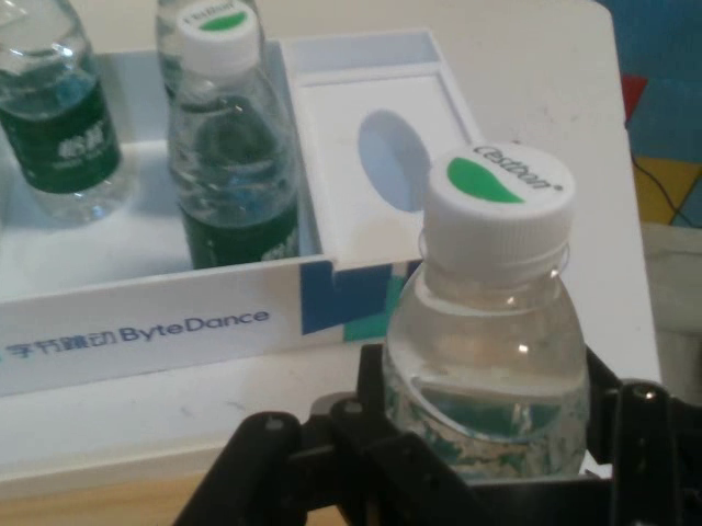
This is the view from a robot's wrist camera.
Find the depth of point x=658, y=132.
approximately 103.6 cm
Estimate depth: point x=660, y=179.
approximately 110.5 cm
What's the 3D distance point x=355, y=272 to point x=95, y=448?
approximately 15.9 cm
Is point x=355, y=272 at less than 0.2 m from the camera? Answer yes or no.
no
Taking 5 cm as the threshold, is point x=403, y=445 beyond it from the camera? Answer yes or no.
yes
